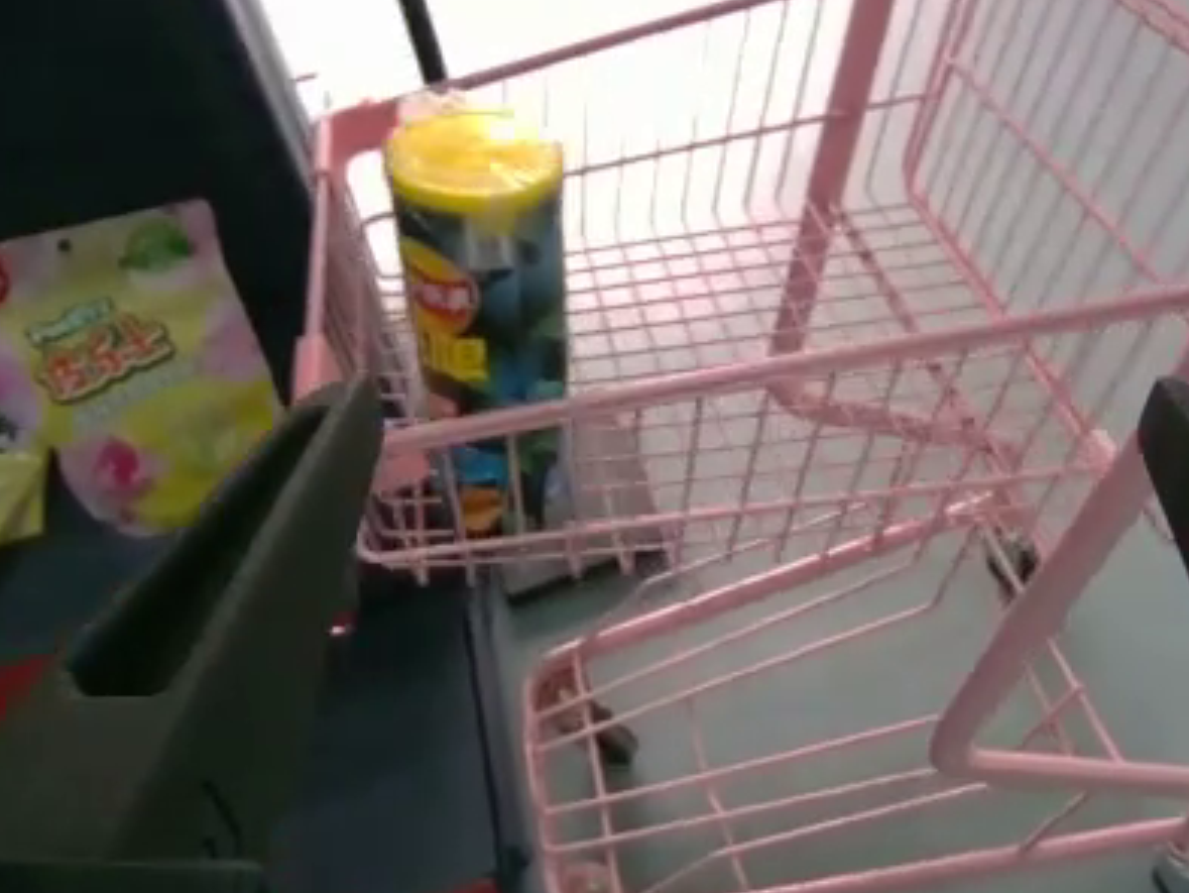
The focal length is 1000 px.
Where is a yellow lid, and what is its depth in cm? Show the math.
Position in the image: (473, 168)
Edges: (388, 163), (561, 163)
Size in the image = 561 - 388 = 173 px
Real size ≈ 6.3 cm
Distance = focal length * real size / size in the image = 1000 * 6.3 / 173 = 36.4 cm
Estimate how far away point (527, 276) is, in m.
0.393
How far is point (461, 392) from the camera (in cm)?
42.4
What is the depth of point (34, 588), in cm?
63.9
